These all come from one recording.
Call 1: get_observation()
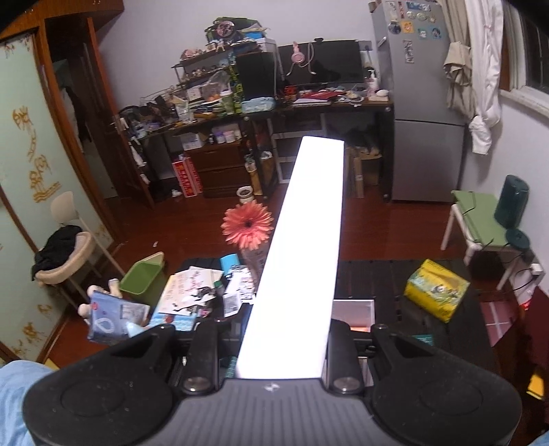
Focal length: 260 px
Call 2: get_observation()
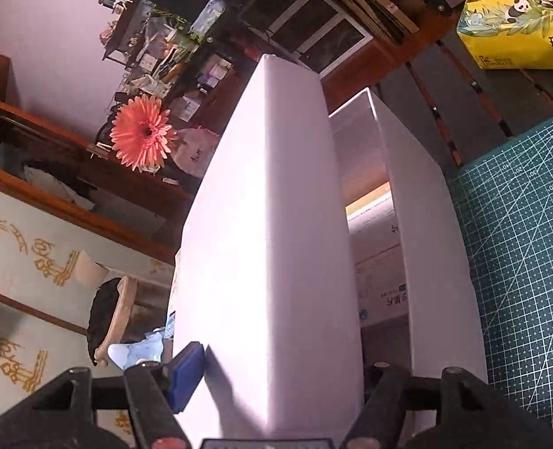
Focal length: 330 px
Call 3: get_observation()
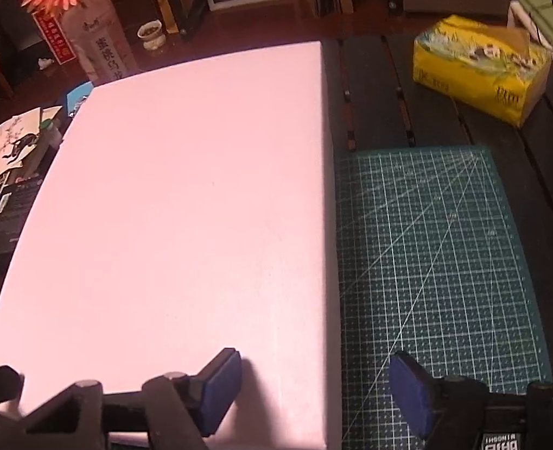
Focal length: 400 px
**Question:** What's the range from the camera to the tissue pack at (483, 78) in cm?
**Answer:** Its depth is about 35 cm.

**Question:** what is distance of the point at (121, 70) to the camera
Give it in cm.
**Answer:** The camera is 43 cm from the point at (121, 70).

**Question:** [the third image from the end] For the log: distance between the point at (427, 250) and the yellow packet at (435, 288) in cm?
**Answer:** I get 99 cm.

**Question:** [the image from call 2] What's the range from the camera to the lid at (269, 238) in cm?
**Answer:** Around 10 cm.

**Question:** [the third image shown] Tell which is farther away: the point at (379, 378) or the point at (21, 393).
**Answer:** I'd go with the point at (379, 378).

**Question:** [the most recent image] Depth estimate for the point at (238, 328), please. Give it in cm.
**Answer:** Its depth is about 17 cm.

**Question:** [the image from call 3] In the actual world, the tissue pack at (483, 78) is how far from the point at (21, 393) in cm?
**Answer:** About 46 cm.

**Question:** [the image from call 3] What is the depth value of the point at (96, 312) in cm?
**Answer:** Around 20 cm.

